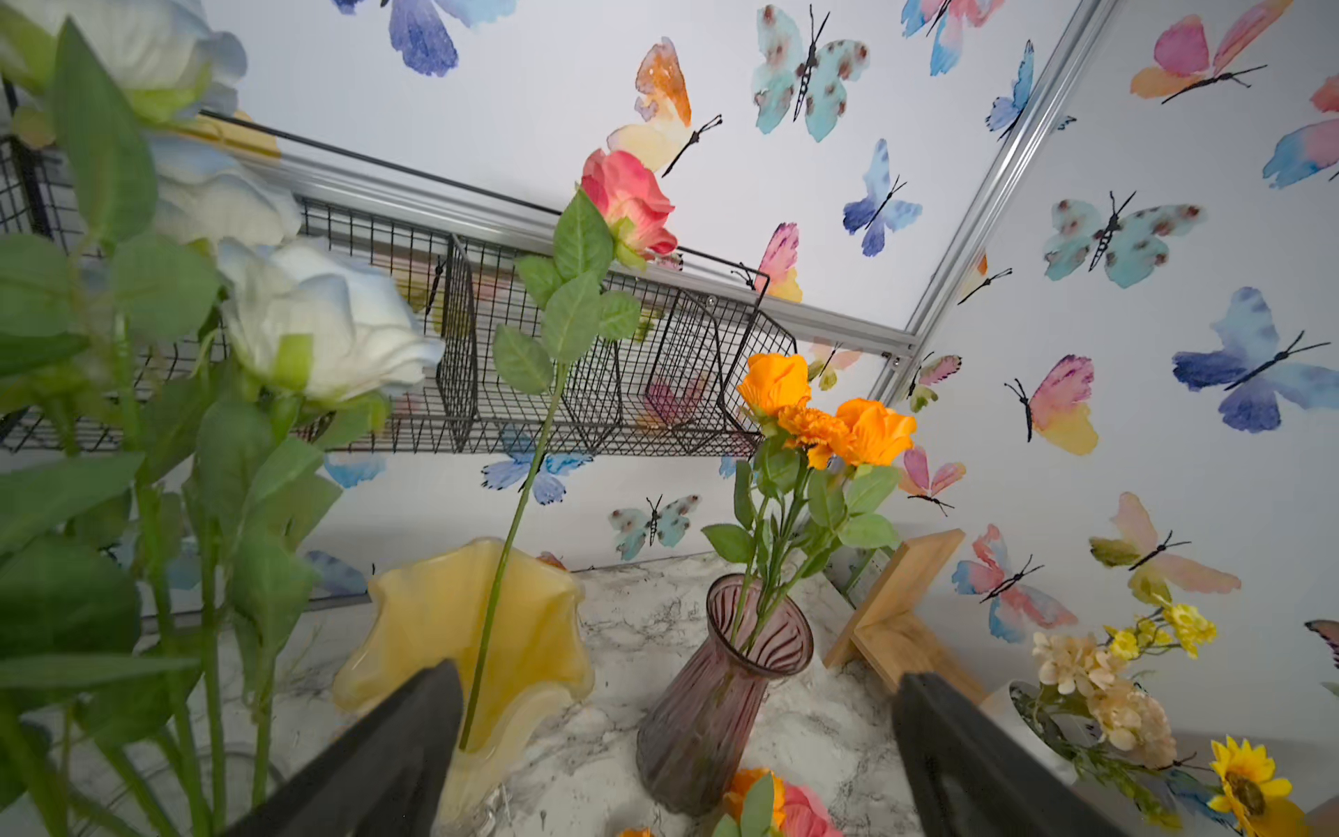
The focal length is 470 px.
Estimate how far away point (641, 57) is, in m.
0.407
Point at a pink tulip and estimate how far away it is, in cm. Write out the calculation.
Pixel: (621, 187)
Edges: (603, 216), (659, 188)
Apparent size = sqrt((659 - 603)**2 + (216 - 188)**2) = 63 px
Actual size ~ 4.4 cm
Distance from the camera = focal length * actual size / apparent size = 470 * 4.4 / 63 = 32.8 cm
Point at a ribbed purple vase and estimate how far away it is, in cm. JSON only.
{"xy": [694, 730], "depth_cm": 41.3}
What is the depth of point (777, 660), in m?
0.394
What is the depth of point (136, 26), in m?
0.155
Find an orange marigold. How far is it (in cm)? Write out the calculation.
Pixel: (820, 434)
Edges: (783, 407), (834, 451)
Apparent size = sqrt((834 - 783)**2 + (451 - 407)**2) = 67 px
Actual size ~ 5.5 cm
Distance from the camera = focal length * actual size / apparent size = 470 * 5.5 / 67 = 38.6 cm
